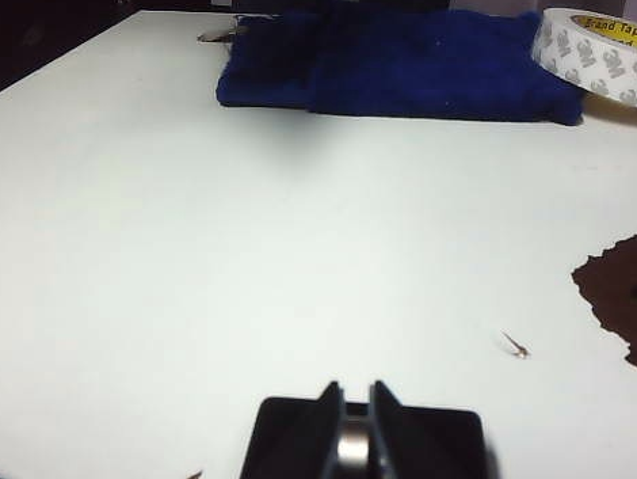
Input: Between the spot at pixel (x=315, y=371) and the spot at pixel (x=240, y=121), what's closest to the camera? Use a full sentence.
Output: Measured from the camera, the closer of the spot at pixel (x=315, y=371) and the spot at pixel (x=240, y=121) is the spot at pixel (x=315, y=371).
Input: How far off is the blue cloth near (x=392, y=80) from whoever took this picture? Use a full sentence.
Output: The scene depth at the blue cloth near (x=392, y=80) is 33.8 centimeters.
Input: Need the camera-distance difference: the spot at pixel (x=64, y=99) minus the spot at pixel (x=407, y=349). Use a full sentence.
Output: Relative to the spot at pixel (x=407, y=349), the spot at pixel (x=64, y=99) is further back by 18.1 centimeters.
